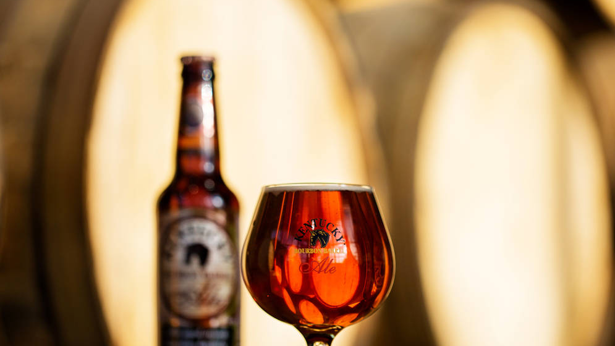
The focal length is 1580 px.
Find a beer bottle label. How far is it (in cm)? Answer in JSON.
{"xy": [197, 269], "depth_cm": 110.6}
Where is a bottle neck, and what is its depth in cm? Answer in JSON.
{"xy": [198, 123], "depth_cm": 114.0}
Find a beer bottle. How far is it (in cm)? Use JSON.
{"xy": [199, 254], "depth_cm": 111.0}
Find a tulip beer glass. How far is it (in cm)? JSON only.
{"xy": [318, 272], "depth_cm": 100.1}
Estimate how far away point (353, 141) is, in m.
1.586
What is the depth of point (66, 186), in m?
1.206
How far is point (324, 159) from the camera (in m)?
1.547
